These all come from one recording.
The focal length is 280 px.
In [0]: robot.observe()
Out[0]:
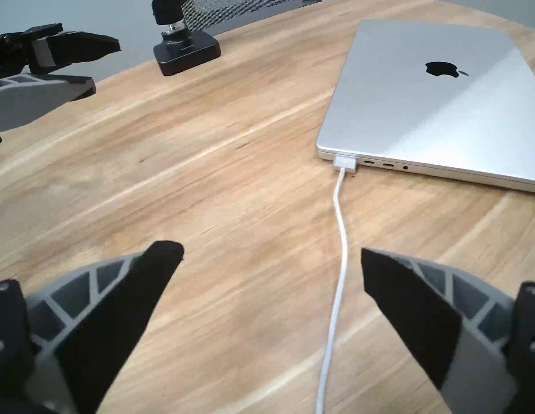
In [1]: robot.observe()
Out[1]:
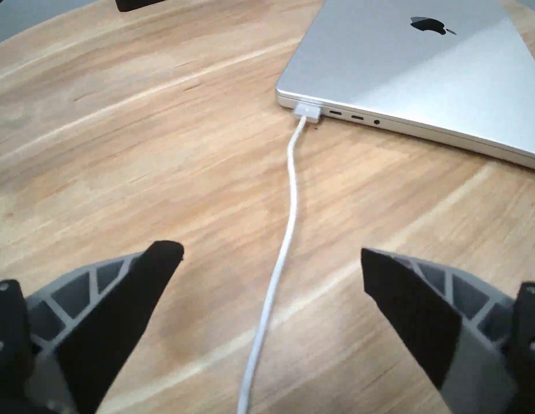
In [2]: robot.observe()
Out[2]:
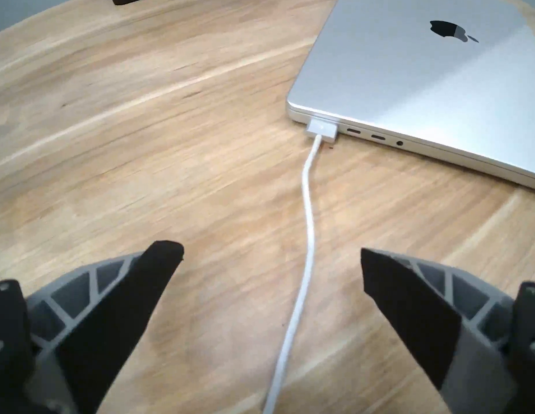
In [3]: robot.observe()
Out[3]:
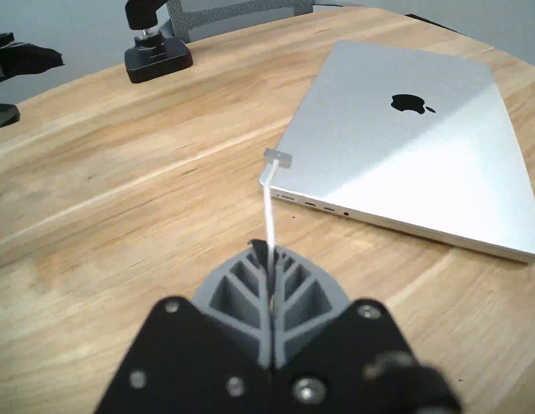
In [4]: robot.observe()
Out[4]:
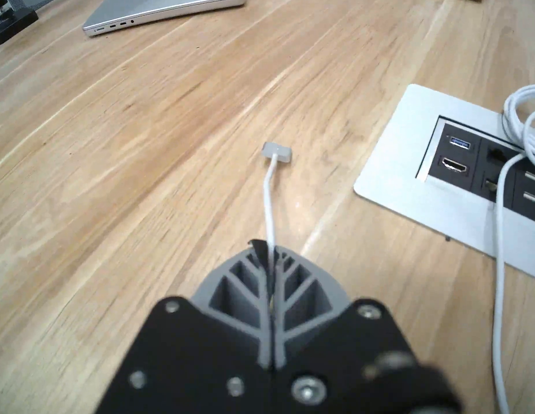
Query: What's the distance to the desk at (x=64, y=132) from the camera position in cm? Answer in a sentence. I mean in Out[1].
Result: The desk at (x=64, y=132) appears at a camera distance of 19.6 centimeters.
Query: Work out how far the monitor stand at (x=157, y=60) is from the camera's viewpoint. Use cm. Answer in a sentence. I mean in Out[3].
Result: Looking through the camera, the monitor stand at (x=157, y=60) is about 37.7 centimeters away.
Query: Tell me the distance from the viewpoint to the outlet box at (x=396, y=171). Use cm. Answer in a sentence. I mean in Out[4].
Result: Looking through the camera, the outlet box at (x=396, y=171) is about 16.8 centimeters away.
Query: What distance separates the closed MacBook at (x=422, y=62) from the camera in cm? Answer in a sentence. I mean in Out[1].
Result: The distance from the camera to the closed MacBook at (x=422, y=62) is 20.0 centimeters.
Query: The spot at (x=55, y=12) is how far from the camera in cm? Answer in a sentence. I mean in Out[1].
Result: Along the camera's viewing axis, the spot at (x=55, y=12) is 98.2 centimeters out.
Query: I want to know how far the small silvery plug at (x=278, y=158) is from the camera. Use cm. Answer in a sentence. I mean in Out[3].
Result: Measured from the camera, the small silvery plug at (x=278, y=158) is 17.9 centimeters away.
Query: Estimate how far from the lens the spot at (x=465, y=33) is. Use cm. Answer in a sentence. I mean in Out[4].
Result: The depth of the spot at (x=465, y=33) is 24.8 centimeters.
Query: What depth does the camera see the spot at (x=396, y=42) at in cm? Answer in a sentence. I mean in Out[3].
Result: The estimated depth of the spot at (x=396, y=42) from the camera is 41.3 centimeters.
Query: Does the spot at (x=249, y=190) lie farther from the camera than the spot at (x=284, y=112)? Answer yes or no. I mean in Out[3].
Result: no
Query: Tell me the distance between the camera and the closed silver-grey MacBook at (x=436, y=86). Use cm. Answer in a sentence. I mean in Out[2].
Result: The range from the camera to the closed silver-grey MacBook at (x=436, y=86) is 17.4 centimeters.
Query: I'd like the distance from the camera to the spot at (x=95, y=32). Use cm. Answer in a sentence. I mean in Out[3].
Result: The distance from the camera to the spot at (x=95, y=32) is 115.4 centimeters.
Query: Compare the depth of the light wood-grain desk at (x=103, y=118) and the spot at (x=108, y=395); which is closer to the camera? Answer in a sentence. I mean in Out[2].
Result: Between the light wood-grain desk at (x=103, y=118) and the spot at (x=108, y=395), the one closer to the camera is the spot at (x=108, y=395).
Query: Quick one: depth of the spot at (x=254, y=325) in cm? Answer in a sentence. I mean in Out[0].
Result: Measured from the camera, the spot at (x=254, y=325) is 16.7 centimeters away.
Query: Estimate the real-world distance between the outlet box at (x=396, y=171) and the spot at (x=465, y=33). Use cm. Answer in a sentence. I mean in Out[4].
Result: The segment joining the outlet box at (x=396, y=171) and the spot at (x=465, y=33) has a length of 22.3 centimeters.
